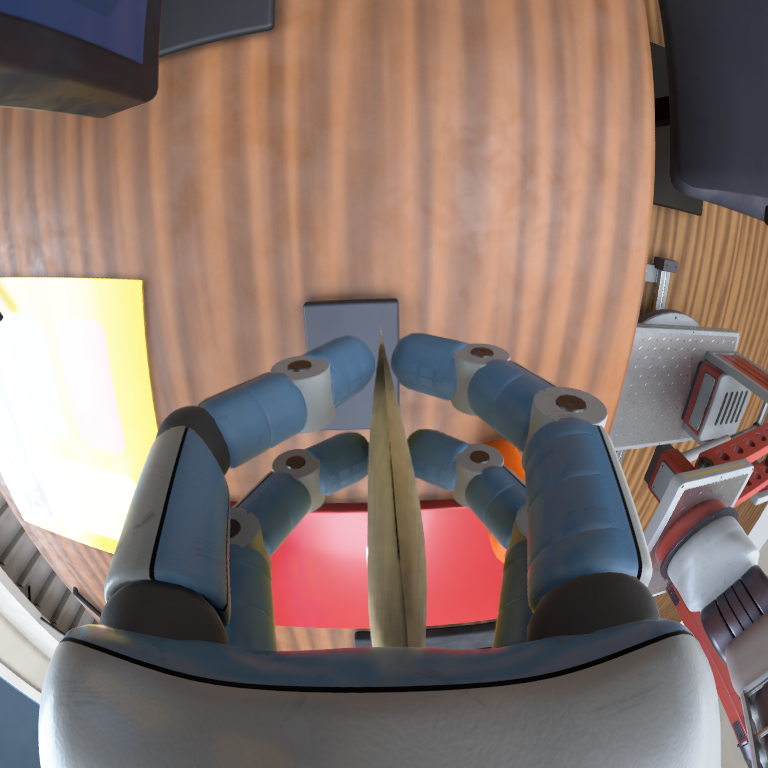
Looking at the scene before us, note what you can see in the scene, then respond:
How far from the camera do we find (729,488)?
47.1 centimetres

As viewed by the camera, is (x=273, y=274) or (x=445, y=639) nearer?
(x=273, y=274)

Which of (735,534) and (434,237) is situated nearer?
(434,237)

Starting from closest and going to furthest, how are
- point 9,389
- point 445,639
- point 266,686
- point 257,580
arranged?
point 266,686, point 257,580, point 9,389, point 445,639

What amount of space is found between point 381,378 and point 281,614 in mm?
650

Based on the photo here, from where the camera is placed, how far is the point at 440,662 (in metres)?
0.032

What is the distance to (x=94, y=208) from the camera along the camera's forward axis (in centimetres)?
30.7

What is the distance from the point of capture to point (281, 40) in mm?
249

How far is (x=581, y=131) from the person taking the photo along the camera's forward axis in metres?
0.290

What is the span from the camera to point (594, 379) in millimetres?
412

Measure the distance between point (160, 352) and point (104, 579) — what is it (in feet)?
1.975

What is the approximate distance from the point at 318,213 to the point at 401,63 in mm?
162

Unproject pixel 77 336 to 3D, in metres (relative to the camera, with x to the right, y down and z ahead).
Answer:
(-0.367, -0.057, 0.367)

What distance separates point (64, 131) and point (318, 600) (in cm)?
73.9

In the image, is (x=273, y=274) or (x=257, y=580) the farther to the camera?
(x=273, y=274)

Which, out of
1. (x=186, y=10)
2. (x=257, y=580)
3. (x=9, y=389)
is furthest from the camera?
(x=9, y=389)

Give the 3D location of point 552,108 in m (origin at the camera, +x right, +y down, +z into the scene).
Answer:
(0.159, -0.260, 0.281)

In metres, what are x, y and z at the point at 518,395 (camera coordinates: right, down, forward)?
(0.032, 0.003, 0.088)

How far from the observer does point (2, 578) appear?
726 millimetres

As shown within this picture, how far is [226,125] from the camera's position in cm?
28.5

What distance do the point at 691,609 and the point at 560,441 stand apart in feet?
2.228

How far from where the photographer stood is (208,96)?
269mm

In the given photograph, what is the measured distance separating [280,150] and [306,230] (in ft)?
0.264
